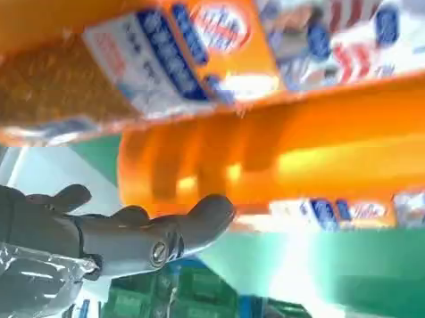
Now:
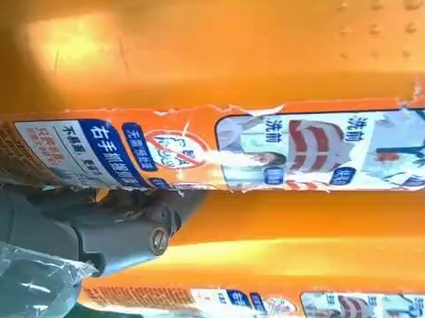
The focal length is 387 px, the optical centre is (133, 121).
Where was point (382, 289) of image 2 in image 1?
out of view
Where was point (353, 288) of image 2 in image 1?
out of view
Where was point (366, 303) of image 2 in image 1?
out of view
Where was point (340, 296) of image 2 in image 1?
out of view
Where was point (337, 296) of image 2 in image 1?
out of view
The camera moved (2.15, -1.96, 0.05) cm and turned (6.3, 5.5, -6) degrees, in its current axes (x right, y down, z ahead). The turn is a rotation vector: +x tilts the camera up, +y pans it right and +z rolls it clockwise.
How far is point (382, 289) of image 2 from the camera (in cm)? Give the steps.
Match in image 1: out of view, so can't triangulate
Estimated depth ≈ 19.1 cm
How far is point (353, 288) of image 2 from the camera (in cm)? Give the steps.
Match in image 1: out of view, so can't triangulate
Estimated depth ≈ 19.5 cm
